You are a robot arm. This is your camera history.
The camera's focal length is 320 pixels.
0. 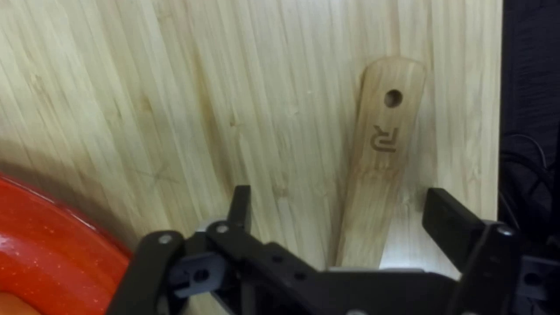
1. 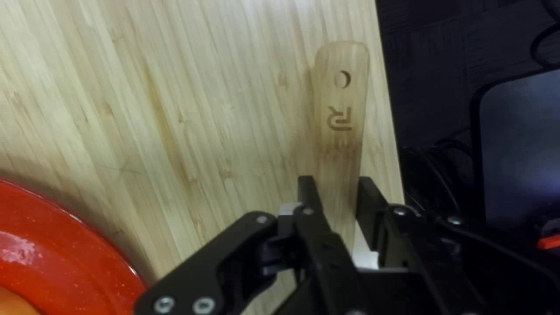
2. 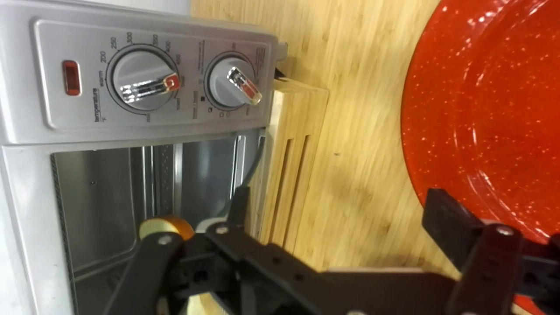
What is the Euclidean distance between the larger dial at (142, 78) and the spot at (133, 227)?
15.5 in.
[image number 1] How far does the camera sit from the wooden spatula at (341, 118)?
6.0 in.
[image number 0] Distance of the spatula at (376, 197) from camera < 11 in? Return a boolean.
True
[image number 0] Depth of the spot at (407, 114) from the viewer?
5.5 in.
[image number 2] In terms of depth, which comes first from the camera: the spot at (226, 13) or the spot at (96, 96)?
The spot at (96, 96).
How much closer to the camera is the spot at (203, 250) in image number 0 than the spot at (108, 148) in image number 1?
3.2 in.
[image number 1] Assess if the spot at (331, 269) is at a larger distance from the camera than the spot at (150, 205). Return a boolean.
False
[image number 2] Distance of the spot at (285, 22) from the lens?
13.7 in.
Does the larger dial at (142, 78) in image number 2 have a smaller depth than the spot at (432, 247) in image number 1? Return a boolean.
False
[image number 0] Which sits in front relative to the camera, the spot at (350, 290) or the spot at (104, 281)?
The spot at (350, 290).
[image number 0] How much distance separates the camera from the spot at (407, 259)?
6.8 in.
